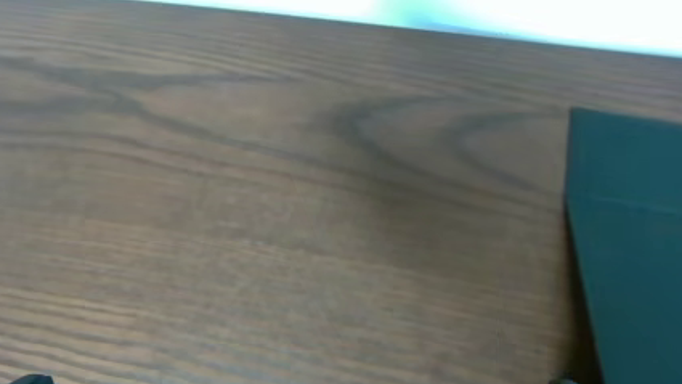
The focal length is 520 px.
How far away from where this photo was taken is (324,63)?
45.0 cm

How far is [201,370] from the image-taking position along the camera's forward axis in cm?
35.3

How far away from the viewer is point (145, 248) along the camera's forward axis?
0.384m

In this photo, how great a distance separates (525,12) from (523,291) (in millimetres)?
233

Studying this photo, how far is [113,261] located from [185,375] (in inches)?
4.07

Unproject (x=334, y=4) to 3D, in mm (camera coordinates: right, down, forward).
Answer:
(-7, -164, 467)

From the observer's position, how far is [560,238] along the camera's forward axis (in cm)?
39.8

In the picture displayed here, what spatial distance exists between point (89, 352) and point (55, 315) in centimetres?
3.9

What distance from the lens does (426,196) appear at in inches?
16.03

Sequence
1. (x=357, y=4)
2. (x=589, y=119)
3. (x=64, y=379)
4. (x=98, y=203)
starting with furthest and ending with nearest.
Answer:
(x=357, y=4)
(x=589, y=119)
(x=98, y=203)
(x=64, y=379)

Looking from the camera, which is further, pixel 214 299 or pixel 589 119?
pixel 589 119

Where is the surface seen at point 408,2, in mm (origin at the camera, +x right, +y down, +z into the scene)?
(56, -160, 459)

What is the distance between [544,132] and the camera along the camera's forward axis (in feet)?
1.414

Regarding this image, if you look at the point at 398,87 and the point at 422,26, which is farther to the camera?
the point at 422,26

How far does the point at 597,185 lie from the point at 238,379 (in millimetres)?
305

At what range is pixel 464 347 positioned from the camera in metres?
0.366

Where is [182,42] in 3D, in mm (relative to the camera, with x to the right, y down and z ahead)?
(-140, -131, 455)

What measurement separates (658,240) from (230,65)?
356 mm

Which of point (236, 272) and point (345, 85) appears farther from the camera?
point (345, 85)

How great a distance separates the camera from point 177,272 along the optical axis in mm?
378

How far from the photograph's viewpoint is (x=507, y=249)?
1.291 feet

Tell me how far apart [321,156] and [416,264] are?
4.40 inches

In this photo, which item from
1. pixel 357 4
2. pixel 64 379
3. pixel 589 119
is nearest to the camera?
pixel 64 379
